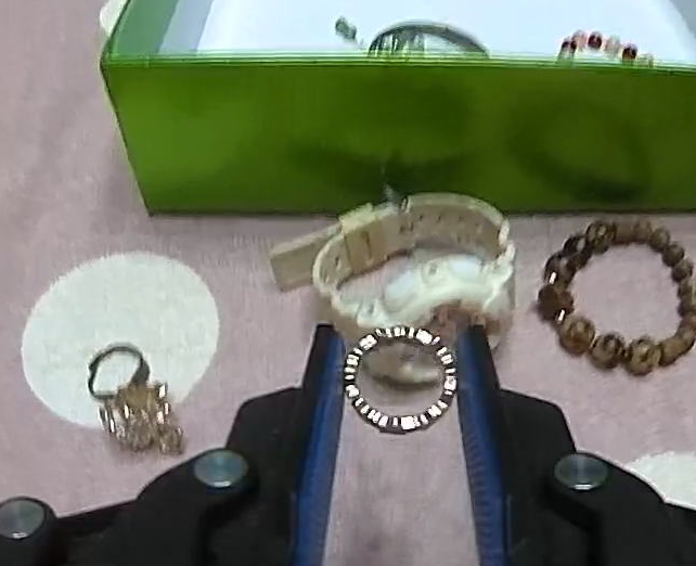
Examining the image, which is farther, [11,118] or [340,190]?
[11,118]

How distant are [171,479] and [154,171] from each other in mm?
170

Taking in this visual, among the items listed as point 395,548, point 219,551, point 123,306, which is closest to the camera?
point 219,551

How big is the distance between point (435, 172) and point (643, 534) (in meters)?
0.176

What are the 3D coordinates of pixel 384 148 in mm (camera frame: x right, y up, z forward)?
(12, 45, 219)

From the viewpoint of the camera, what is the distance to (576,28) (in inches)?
12.63

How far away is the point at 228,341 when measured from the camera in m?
0.220

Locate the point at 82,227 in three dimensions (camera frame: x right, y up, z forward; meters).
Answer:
(-0.104, 0.019, 0.247)

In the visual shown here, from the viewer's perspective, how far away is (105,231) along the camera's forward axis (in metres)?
0.246

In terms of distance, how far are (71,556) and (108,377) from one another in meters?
0.145

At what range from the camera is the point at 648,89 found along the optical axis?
0.195m

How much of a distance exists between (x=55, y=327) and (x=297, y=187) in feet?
0.333

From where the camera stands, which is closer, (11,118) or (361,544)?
(361,544)

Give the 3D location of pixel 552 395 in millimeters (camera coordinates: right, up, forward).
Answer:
(65, -38, 207)

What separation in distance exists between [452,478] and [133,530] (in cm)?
13.6

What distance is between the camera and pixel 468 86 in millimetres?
196

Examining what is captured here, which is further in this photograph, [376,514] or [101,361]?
[101,361]

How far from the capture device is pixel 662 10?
0.336m

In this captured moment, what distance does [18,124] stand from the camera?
283 millimetres

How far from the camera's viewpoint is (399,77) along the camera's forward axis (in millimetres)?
194

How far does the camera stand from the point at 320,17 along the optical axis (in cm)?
32.4

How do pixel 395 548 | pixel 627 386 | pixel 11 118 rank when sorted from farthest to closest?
pixel 11 118, pixel 627 386, pixel 395 548
